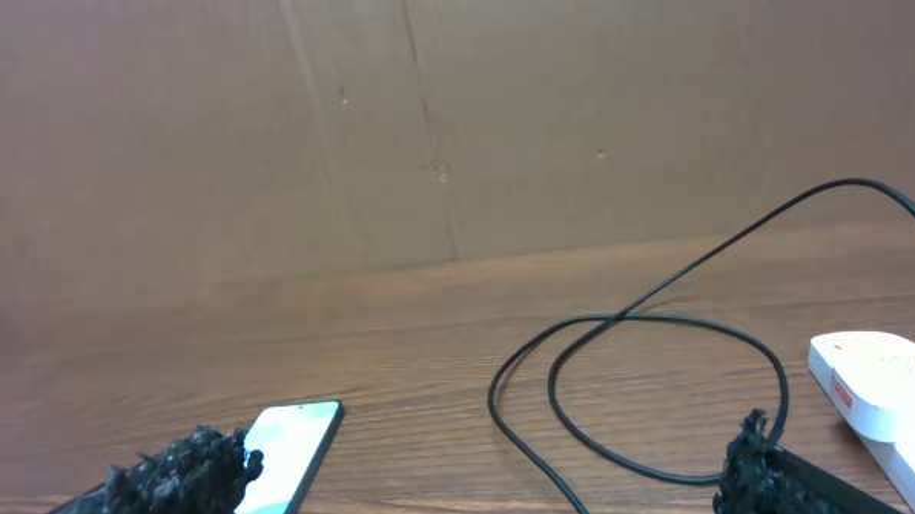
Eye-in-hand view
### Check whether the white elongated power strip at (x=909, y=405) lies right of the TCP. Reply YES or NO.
YES.

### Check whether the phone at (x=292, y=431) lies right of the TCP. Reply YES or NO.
NO.

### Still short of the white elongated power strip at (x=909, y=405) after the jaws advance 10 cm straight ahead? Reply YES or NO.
YES.

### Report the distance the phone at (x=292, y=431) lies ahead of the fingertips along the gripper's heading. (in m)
Around 0.234 m.

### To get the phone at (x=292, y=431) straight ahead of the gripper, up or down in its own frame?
Down.

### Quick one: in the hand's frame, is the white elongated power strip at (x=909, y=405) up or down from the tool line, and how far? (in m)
Down 0.098 m.

